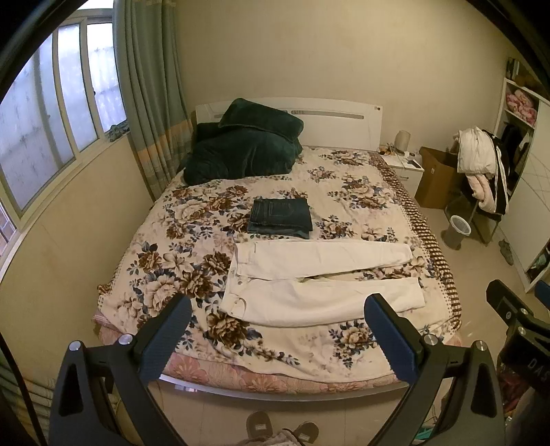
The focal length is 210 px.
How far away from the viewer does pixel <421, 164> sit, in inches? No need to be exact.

69 inches

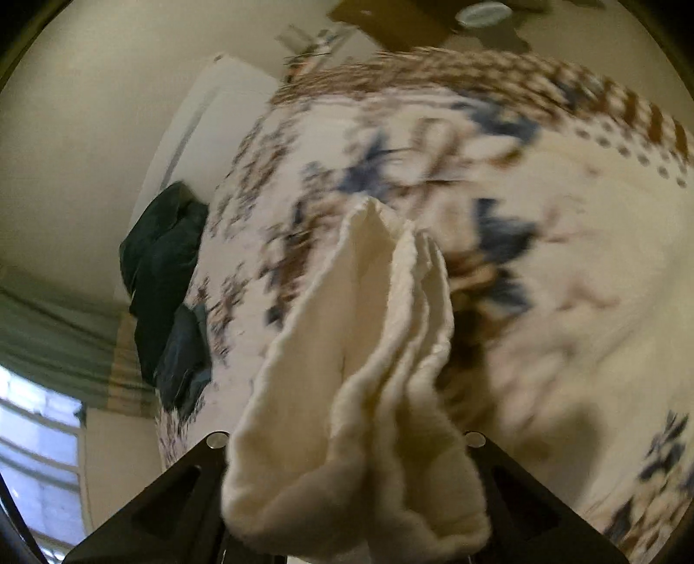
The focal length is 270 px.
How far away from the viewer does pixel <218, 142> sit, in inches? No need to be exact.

44 inches

